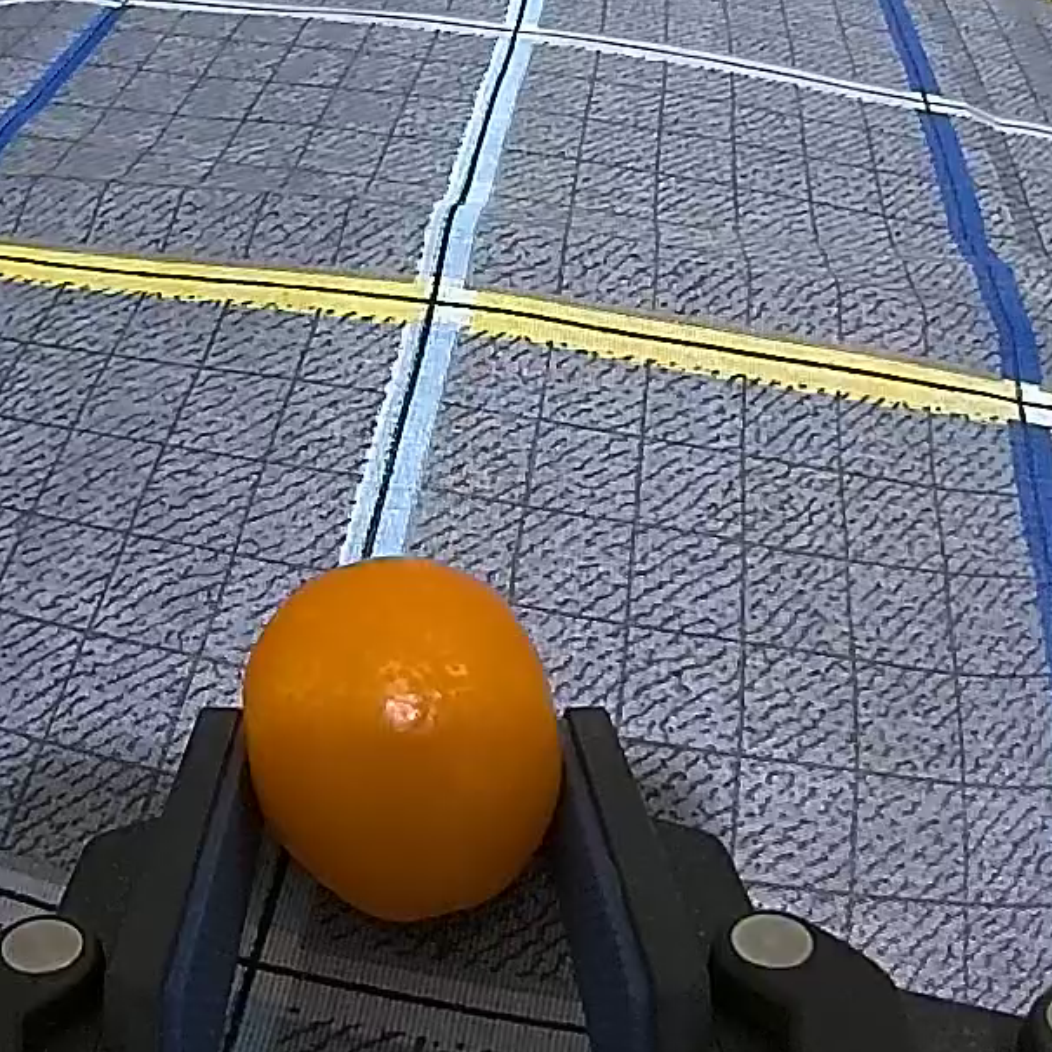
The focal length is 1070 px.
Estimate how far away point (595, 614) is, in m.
0.14
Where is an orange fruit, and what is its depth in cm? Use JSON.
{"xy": [400, 732], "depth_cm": 10.0}
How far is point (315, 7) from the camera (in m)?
0.26
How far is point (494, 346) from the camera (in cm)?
17.5
